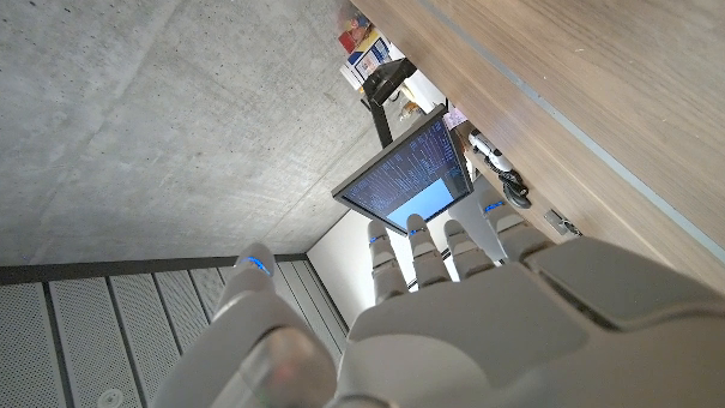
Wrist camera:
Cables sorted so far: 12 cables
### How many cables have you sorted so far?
I have sorted 12 cables so far.

### is the monitor at (410, 183) further away than 70in from cam
no

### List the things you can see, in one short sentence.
I can see my robotic hand, a monitor, a wooden surface, a concrete surface and some perforated panels.

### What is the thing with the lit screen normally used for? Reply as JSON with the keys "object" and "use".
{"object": "monitor", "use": "displaying text and images from a computer"}

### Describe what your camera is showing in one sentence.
My grey robotic hand with blue marks on its fingers is stretched out towards a lit monitor by a wooden surface, with a plain concrete surface alongside, all seen at a tilted angle.

